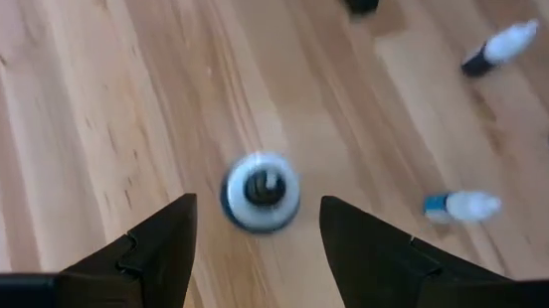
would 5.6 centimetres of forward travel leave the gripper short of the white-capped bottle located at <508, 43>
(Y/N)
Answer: Y
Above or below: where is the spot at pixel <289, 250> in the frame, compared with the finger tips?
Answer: In the frame, the spot at pixel <289, 250> is below the finger tips.
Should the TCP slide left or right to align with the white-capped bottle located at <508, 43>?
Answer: For alignment with the white-capped bottle located at <508, 43>, the direction of travel is right.
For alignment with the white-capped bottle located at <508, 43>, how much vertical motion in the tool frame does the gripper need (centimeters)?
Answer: In tool coordinates, the vertical delta from the gripper's pointing axis to the white-capped bottle located at <508, 43> is 5.4 centimetres up.
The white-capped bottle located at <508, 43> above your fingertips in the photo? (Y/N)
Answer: Y.
